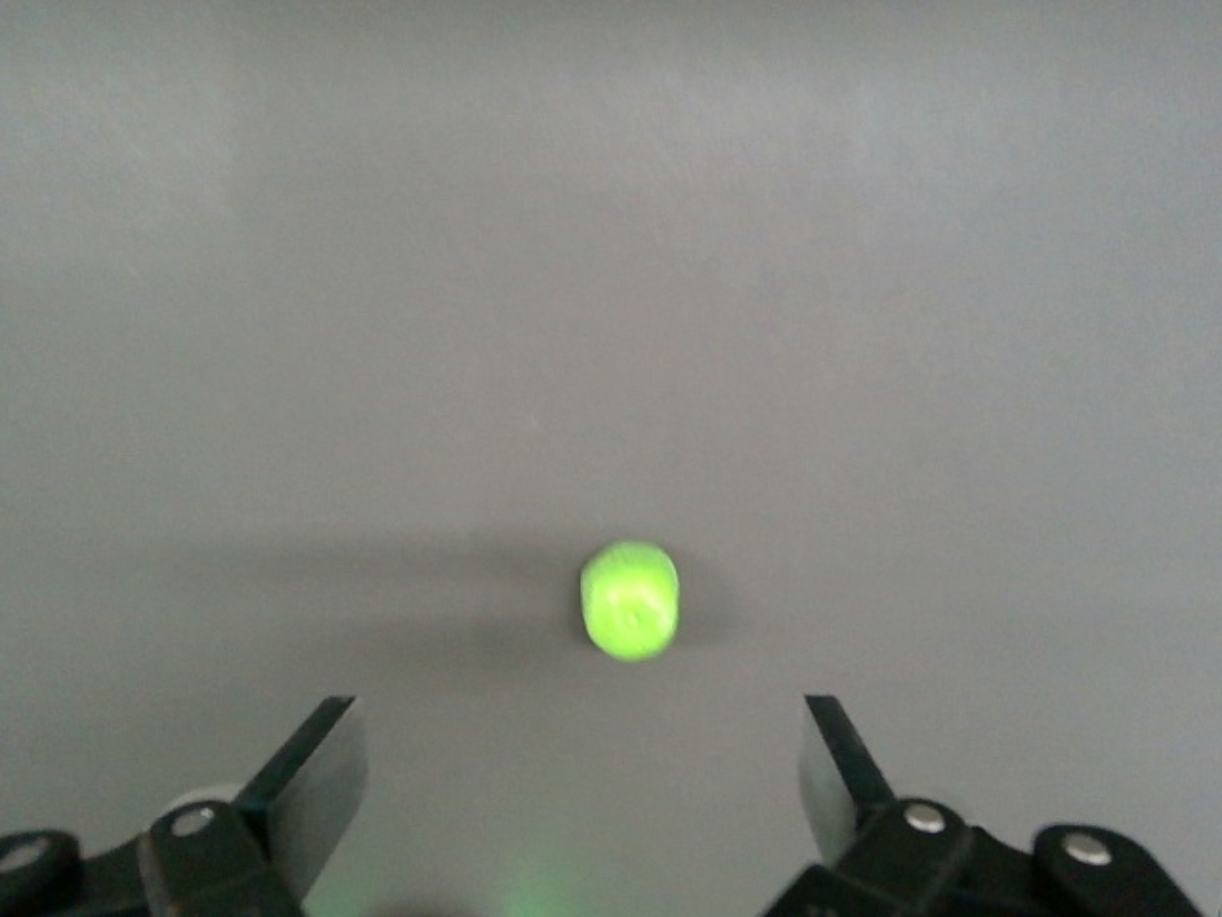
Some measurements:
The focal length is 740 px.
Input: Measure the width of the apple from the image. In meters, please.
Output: 0.065 m
